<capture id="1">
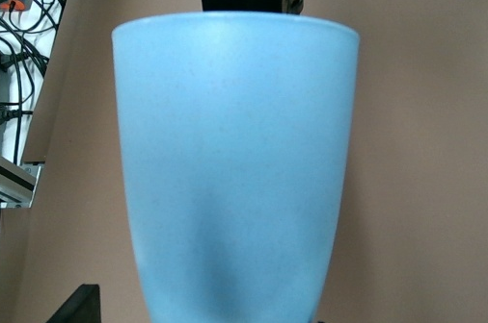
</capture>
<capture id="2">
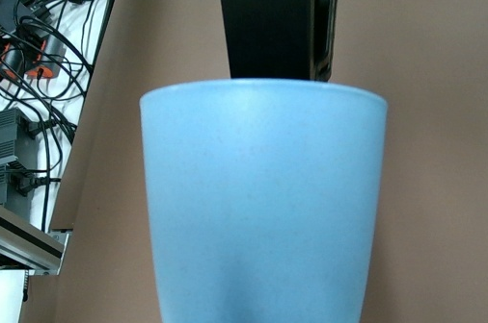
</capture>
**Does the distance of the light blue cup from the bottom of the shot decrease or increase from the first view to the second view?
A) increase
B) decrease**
B

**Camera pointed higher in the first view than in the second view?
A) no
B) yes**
A

